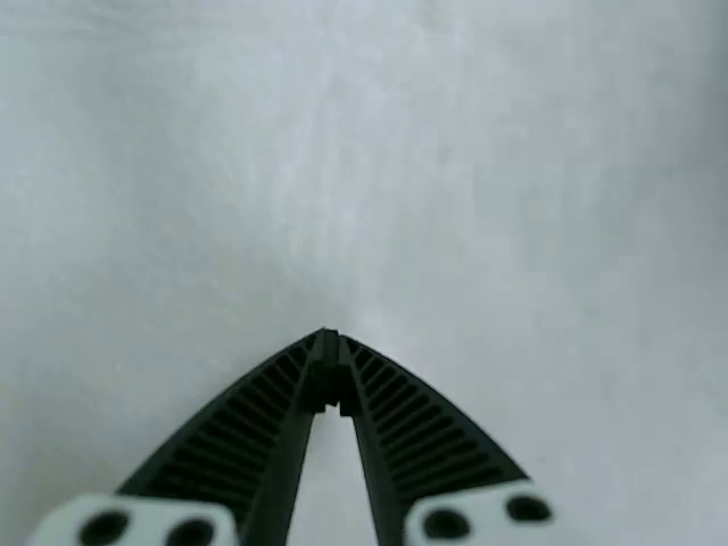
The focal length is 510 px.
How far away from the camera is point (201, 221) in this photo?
0.16m

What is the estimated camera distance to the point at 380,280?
15.6 cm

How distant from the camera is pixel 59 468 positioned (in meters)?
0.17

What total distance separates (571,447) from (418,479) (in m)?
0.09

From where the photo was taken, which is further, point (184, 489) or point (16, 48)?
point (16, 48)

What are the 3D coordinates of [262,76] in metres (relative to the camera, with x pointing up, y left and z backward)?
(0.061, 0.031, -0.159)

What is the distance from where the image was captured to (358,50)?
0.16 metres

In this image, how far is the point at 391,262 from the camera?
0.512ft

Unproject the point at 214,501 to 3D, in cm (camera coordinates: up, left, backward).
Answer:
(-3.5, 2.3, -8.0)

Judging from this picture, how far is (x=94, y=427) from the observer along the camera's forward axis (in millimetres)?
164

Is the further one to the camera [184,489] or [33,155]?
[33,155]

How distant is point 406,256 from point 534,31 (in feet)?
0.25

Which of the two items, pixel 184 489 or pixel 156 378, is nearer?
pixel 184 489

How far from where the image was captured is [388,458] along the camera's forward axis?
0.09m

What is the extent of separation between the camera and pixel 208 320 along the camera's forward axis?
160 mm

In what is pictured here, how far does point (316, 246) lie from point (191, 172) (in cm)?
4.6

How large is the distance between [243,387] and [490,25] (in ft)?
0.41

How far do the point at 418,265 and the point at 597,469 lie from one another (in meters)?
0.08

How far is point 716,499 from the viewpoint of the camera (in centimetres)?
15.9

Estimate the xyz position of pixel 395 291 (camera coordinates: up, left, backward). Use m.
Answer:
(-0.006, -0.009, -0.156)

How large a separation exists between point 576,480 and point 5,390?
18.5 cm
